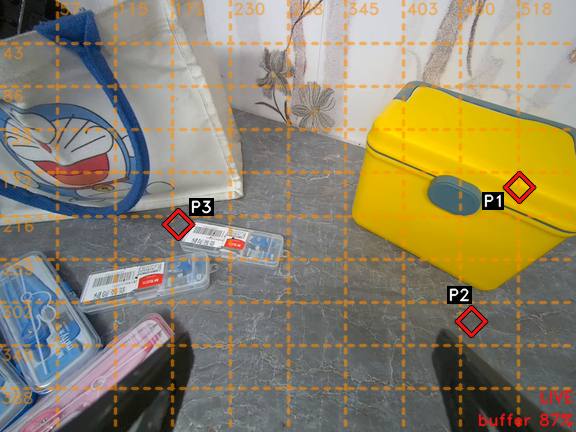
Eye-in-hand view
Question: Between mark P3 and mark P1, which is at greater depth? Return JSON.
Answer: {"estimate": "mark P3"}

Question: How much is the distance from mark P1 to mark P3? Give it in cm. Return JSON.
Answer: {"estimate_cm": 39.3}

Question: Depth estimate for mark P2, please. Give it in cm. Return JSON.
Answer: {"estimate_cm": 26.5}

